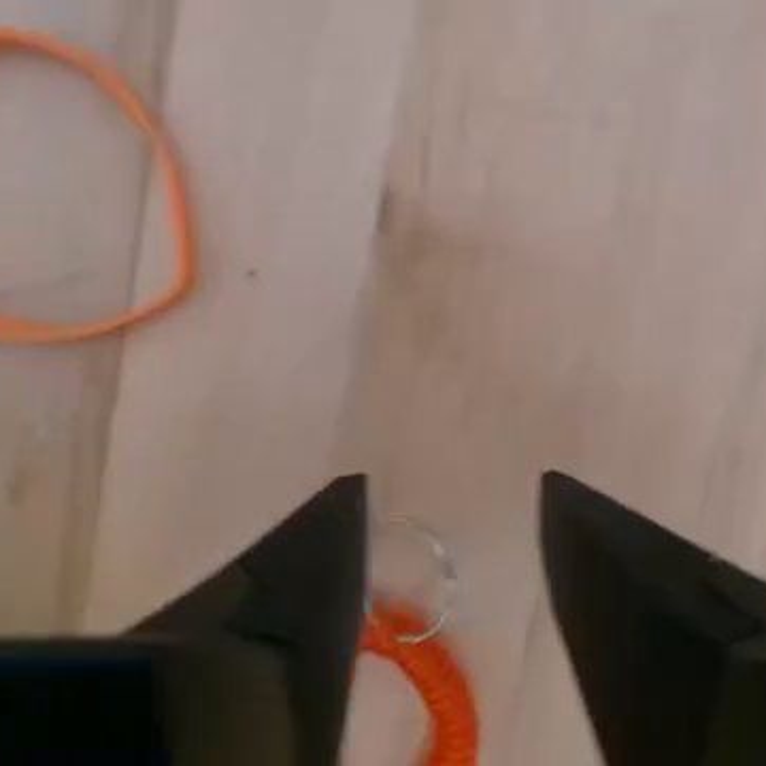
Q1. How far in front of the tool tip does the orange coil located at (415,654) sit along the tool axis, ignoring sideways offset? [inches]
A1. 0.8in

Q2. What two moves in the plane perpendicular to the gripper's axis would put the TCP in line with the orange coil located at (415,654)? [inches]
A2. left 0.2in, down 1.8in

